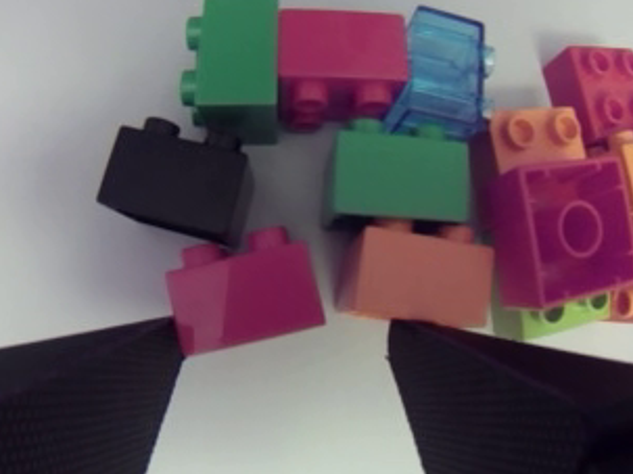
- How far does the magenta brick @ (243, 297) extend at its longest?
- 3.1 centimetres.
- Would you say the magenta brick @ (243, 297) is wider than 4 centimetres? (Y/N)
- N.
